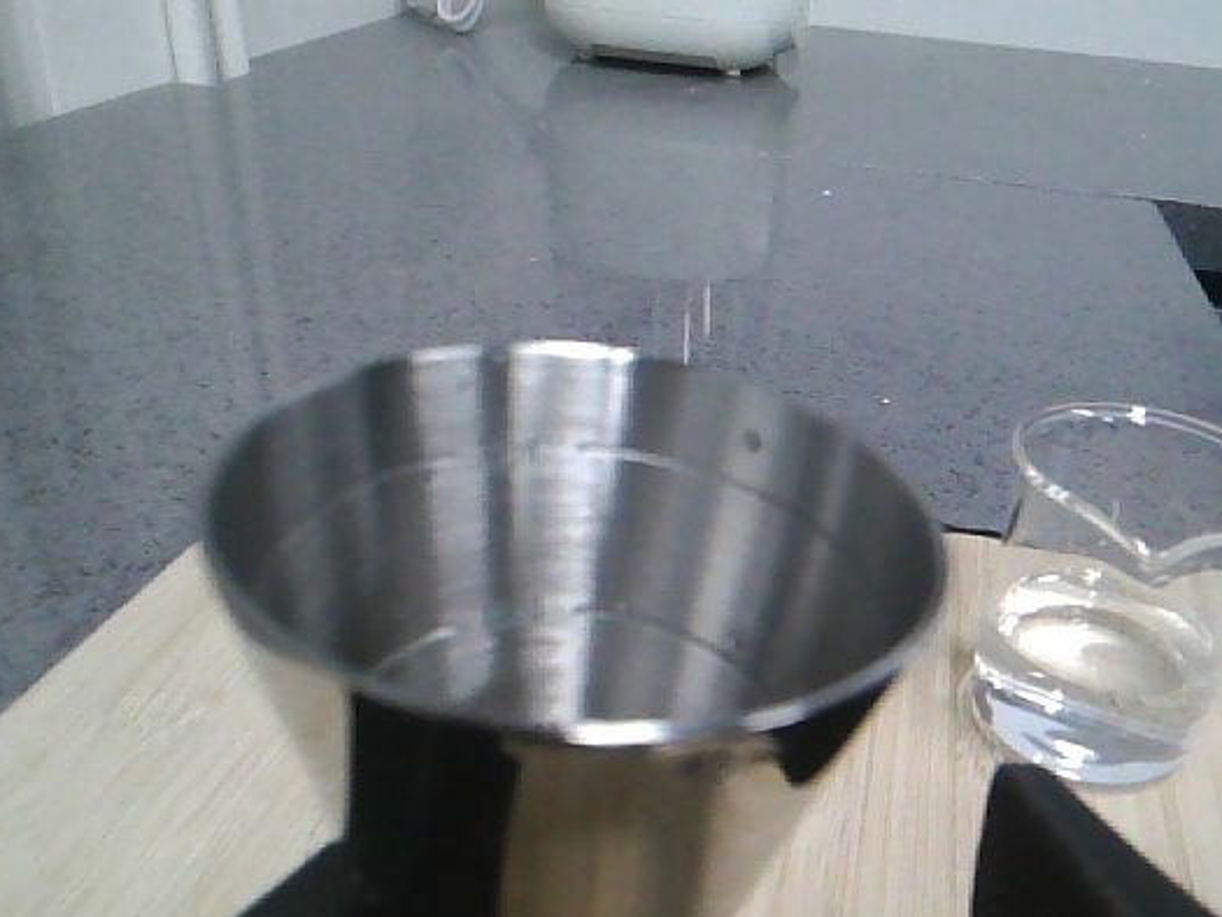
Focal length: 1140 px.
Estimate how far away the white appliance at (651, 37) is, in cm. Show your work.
Real size ≈ 18.5 cm
Edge pixels: (569, 37), (797, 37)
Size in pixels = 797 - 569 = 228 px
Distance from the camera = focal length · real size / size in pixels = 1140 · 18.5 / 228 = 92.5 cm
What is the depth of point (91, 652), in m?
0.233
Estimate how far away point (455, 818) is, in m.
0.063
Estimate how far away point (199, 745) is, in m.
0.213
